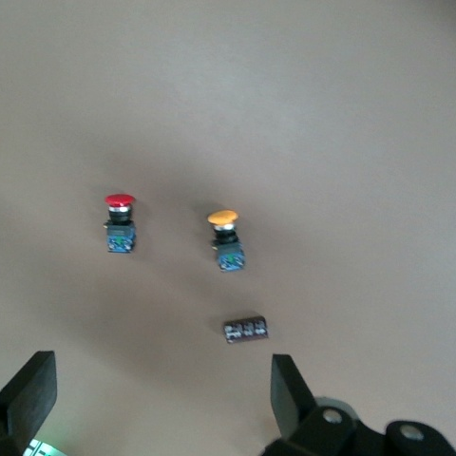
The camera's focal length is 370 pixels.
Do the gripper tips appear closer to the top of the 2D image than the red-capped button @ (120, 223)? Nope
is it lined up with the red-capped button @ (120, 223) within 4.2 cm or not Nope
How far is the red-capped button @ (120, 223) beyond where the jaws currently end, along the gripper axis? Around 347 mm
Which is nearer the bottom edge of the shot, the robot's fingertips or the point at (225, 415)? The point at (225, 415)
